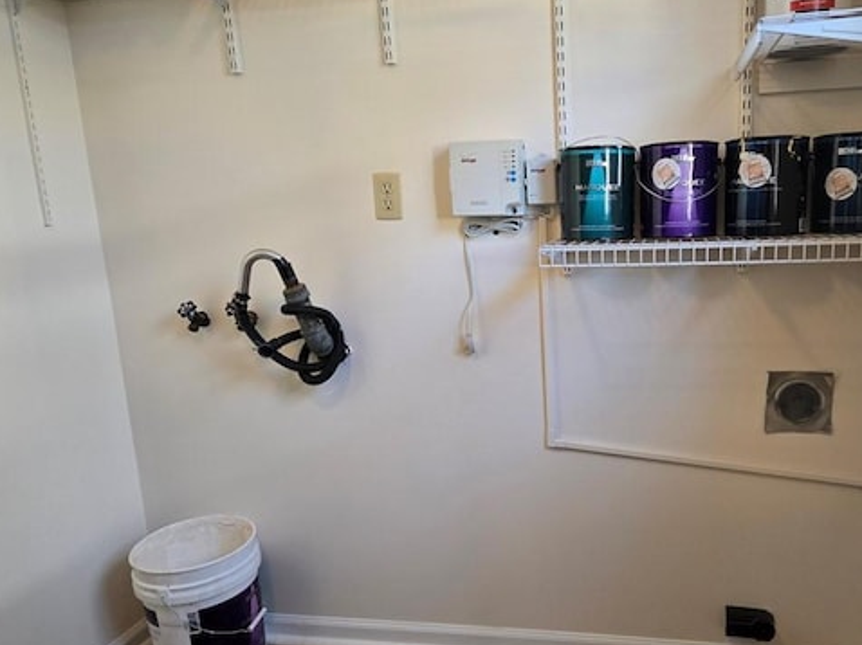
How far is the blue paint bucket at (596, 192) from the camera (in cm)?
167.9
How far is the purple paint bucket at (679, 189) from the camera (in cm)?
164.5
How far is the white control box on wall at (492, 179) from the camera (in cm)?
179.4
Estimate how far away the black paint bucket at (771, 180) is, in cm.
160.7
